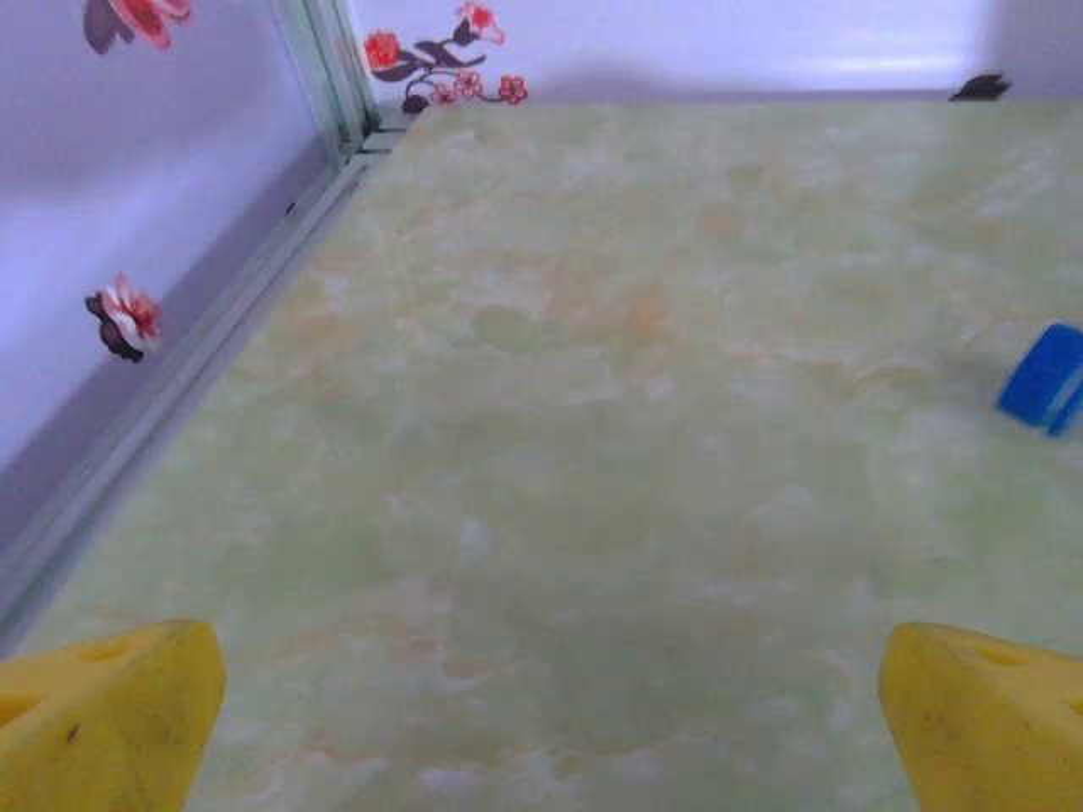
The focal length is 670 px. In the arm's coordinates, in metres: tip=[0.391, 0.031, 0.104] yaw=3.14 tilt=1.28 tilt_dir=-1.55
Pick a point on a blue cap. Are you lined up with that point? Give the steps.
Blue cap: at (1041, 378)
Going straight down, the gripper lands at: (586, 790)
Offset right in the picture ≈ 0.135 m
Offset up in the picture ≈ 0.093 m
Picture right, in the arm's axes = (cos(yaw), sin(yaw)) = (cos(3.14), sin(3.14)) = (-1.000, 0.002)
Picture up, in the arm's axes = (-sin(yaw), cos(yaw)) = (-0.002, -1.000)
Move = offset right × picture right + offset up × picture up = 0.135 × (-1.000, 0.002) + 0.093 × (-0.002, -1.000) = (-0.135, -0.093) m
Target = tip + move = (0.391, 0.031) + (-0.135, -0.093) = (0.256, -0.062) m
Length of the move = √((-0.135)² + (-0.093)²) = 0.164 m
Lined up (within 0.02 m)? 0.164 ≥ 0.02, so no
